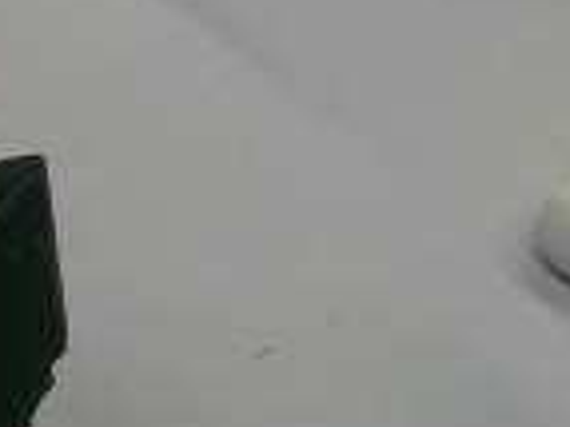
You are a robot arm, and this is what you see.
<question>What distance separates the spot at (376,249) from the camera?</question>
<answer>around 0.224 m</answer>
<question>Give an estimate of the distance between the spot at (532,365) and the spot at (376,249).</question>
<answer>around 0.049 m</answer>
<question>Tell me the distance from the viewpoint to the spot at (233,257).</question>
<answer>around 0.215 m</answer>
